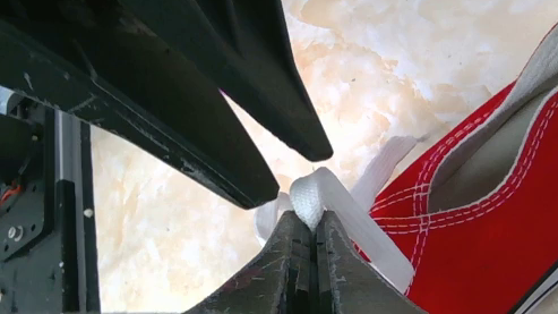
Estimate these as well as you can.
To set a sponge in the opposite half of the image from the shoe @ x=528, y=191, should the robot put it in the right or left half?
left
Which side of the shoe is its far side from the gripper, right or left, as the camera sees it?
right
